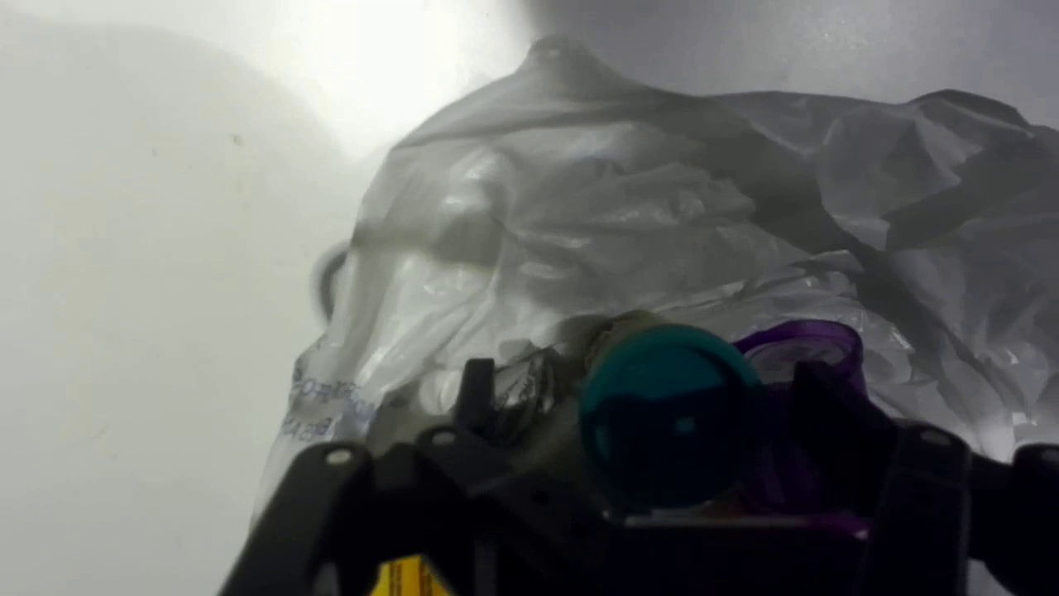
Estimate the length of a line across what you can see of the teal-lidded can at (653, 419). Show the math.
Real size ~ 4.6 cm
Edge pixels: (579, 398), (750, 447)
Size in pixels = sqrt((750 - 579)**2 + (447 - 398)**2) = 178 px
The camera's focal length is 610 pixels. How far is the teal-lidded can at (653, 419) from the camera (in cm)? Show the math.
Distance from the camera = focal length * real size / size in pixels = 610 * 4.6 / 178 = 15.8 cm
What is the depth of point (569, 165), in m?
0.168
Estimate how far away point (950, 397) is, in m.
0.196
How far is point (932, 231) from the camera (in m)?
0.176
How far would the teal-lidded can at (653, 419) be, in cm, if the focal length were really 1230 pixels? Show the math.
Distance from the camera = focal length * real size / size in pixels = 1230 * 4.6 / 178 = 31.8 cm
